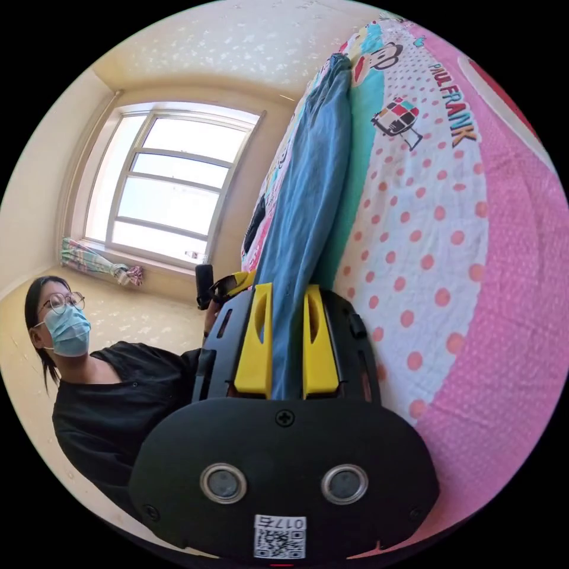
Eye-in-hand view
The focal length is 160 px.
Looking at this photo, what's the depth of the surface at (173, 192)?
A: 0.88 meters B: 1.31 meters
B: 1.31 meters

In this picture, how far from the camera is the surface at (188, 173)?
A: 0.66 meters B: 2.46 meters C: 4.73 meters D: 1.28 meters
D: 1.28 meters

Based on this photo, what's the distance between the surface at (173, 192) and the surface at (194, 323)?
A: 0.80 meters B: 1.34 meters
B: 1.34 meters

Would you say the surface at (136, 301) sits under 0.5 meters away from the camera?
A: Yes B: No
B: No

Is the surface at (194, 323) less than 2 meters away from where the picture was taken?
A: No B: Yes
B: Yes

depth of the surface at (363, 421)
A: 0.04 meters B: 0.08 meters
A: 0.04 meters

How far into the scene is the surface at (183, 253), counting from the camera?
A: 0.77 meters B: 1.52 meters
B: 1.52 meters

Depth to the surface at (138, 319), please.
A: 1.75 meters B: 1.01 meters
B: 1.01 meters

